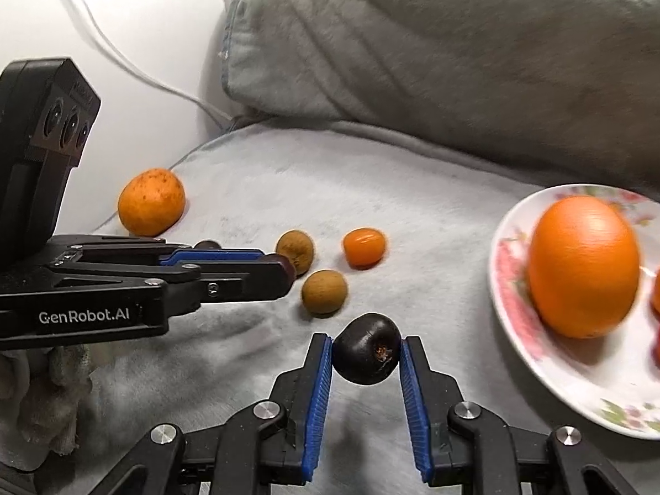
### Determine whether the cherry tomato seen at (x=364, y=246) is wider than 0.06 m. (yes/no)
no

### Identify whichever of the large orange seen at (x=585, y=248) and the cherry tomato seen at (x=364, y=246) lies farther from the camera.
cherry tomato

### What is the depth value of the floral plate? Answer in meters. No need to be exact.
0.13

